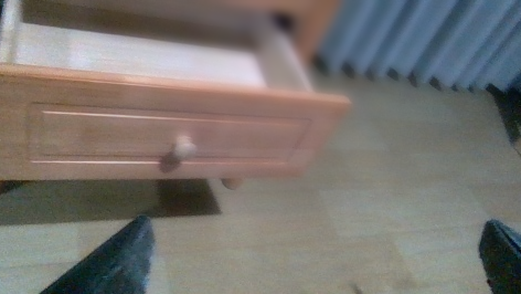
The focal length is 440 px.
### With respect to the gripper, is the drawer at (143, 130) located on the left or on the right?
To bring the tool in line with the drawer at (143, 130), nudge it left.

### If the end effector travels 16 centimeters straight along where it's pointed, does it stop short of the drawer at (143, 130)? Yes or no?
yes

